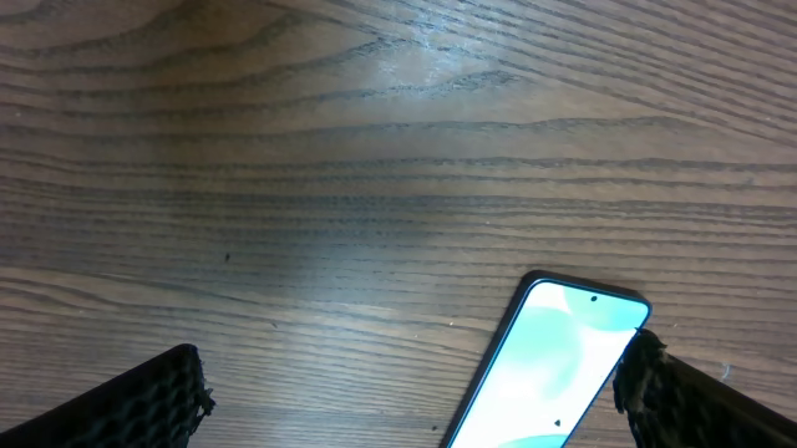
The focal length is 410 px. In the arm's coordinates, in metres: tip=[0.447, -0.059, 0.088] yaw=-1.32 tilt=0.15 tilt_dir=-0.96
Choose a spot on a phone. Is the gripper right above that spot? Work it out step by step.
Phone: pixel (574, 319)
Spot straight below the gripper: (367, 218)
Gap right in the picture ≈ 0.107 m
Gap up in the picture ≈ -0.058 m
Picture right, in the arm's axes = (cos(yaw), sin(yaw)) = (cos(-1.32), sin(-1.32)) = (0.248, -0.969)
Picture up, in the arm's axes = (-sin(yaw), cos(yaw)) = (0.969, 0.248)
Move = gap right × picture right + gap up × picture up = 0.107 × (0.248, -0.969) + (-0.058) × (0.969, 0.248) = (-0.030, -0.118) m
Goal = tip + move = (0.447, -0.059) + (-0.030, -0.118) = (0.417, -0.177) m
Distance to move = √((-0.030)² + (-0.118)²) = 0.122 m
Lined up (within 0.02 m)? 0.122 ≥ 0.02, so no
